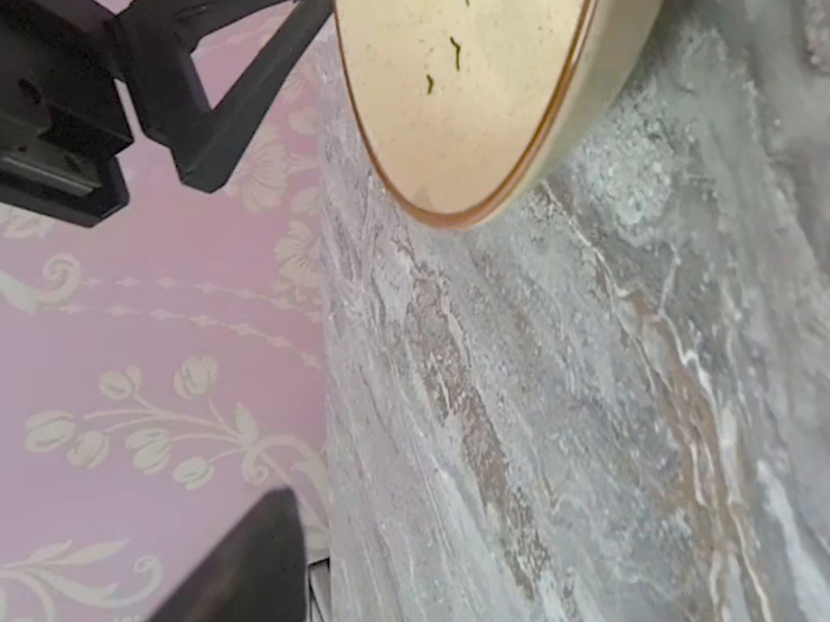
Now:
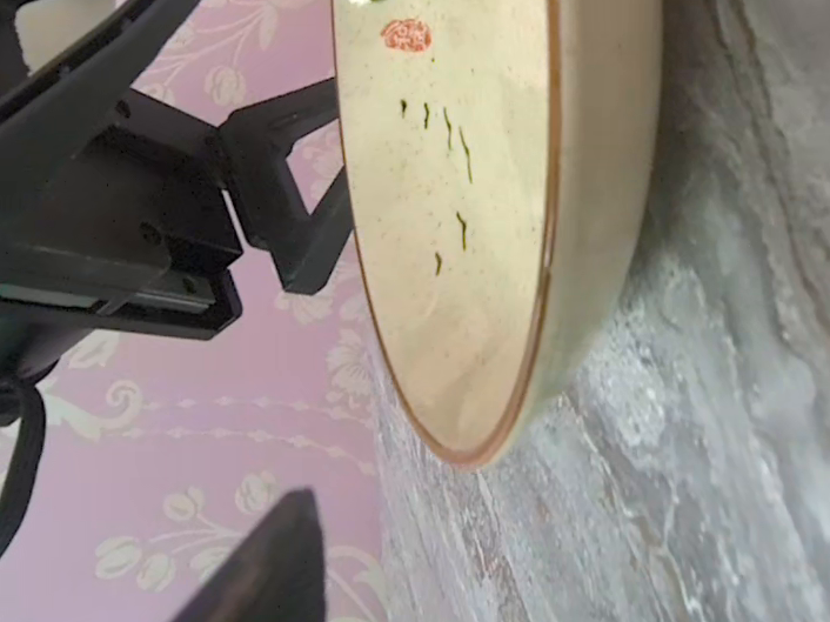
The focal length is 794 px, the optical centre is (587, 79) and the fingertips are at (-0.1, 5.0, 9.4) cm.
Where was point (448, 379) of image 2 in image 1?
[441, 168]
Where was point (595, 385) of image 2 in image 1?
[593, 179]
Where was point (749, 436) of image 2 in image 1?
[765, 172]
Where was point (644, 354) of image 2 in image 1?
[653, 130]
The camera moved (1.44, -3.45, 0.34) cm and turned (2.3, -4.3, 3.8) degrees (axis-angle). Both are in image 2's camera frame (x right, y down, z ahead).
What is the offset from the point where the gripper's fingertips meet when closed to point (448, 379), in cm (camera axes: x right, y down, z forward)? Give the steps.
Match in image 1: (441, 168)
Lens distortion: small, but non-square pixels can throw off triangulation
Estimated depth ≈ 17.8 cm
Right of the camera ≈ -3.1 cm
Down from the camera ≈ 6.3 cm
From the fingertips = (right, down, depth) − fingertips = (-3.1, 6.3, 17.8) − (-0.1, 5.0, 9.4) = (-3.0, 1.3, 8.4) cm
If I closed now, would that point be between the fingertips? no
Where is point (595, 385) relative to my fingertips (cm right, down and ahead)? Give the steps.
Match in image 1: (593, 179)
Lens distortion: small, but non-square pixels can throw off triangulation
Estimated depth ≈ 17.2 cm
Right of the camera ≈ 0.2 cm
Down from the camera ≈ 6.2 cm
From the fingertips = (right, down, depth) − fingertips = (0.2, 6.2, 17.2) − (-0.1, 5.0, 9.4) = (0.3, 1.2, 7.8) cm
If I closed now, would that point be between the fingertips? no
